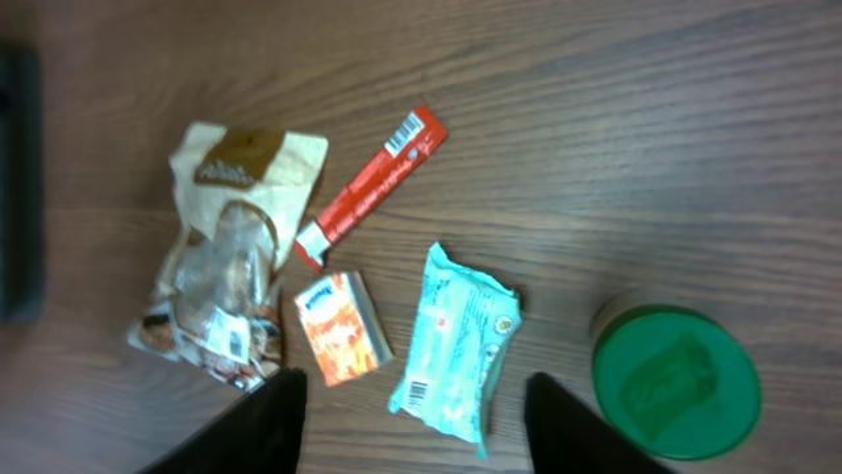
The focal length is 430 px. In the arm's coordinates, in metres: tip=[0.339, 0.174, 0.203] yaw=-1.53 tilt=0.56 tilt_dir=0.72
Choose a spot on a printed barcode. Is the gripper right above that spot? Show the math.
Printed barcode: pixel (416, 387)
Where the gripper would land: (531, 284)
Gap right in the picture ≈ -0.076 m
Gap up in the picture ≈ -0.075 m
Picture right, in the arm's axes = (cos(yaw), sin(yaw)) = (cos(-1.53), sin(-1.53)) = (0.041, -0.999)
Picture up, in the arm's axes = (-sin(yaw), cos(yaw)) = (0.999, 0.041)
Move = gap right × picture right + gap up × picture up = -0.076 × (0.041, -0.999) + (-0.075) × (0.999, 0.041) = (-0.078, 0.073) m
Goal = tip + move = (0.339, 0.174) + (-0.078, 0.073) = (0.261, 0.247) m
Length of the move = √((-0.078)² + 0.073²) = 0.107 m
Lined up (within 0.02 m)? 0.107 ≥ 0.02, so no
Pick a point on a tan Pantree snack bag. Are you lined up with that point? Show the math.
Tan Pantree snack bag: pixel (244, 170)
Where the gripper would land: (531, 284)
Gap right in the picture ≈ -0.235 m
Gap up in the picture ≈ 0.087 m
Picture right, in the arm's axes = (cos(yaw), sin(yaw)) = (cos(-1.53), sin(-1.53)) = (0.041, -0.999)
Picture up, in the arm's axes = (-sin(yaw), cos(yaw)) = (0.999, 0.041)
Move = gap right × picture right + gap up × picture up = -0.235 × (0.041, -0.999) + 0.087 × (0.999, 0.041) = (0.077, 0.238) m
Goal = tip + move = (0.339, 0.174) + (0.077, 0.238) = (0.416, 0.412) m
Length of the move = √(0.077² + 0.238²) = 0.250 m
Lined up (within 0.02 m)? 0.250 ≥ 0.02, so no
